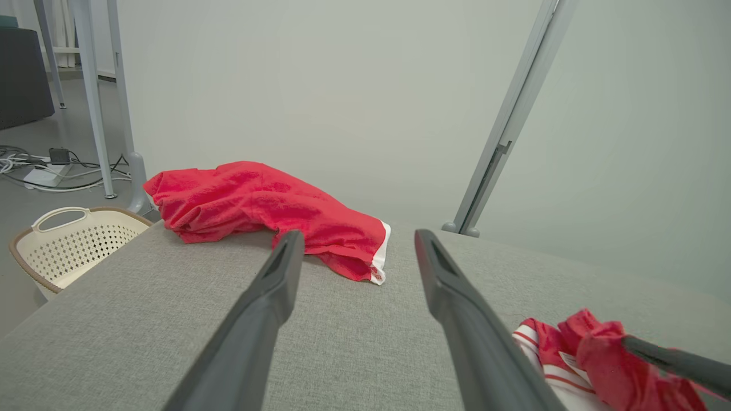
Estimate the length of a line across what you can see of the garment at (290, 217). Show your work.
Real span ≈ 32.0 cm
Edges: (143, 185), (387, 239)
Span in pixels = √((387 - 143)² + (239 - 185)²) = 250 px
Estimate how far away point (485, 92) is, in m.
0.676
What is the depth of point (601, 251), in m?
0.830
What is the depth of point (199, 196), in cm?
32.1
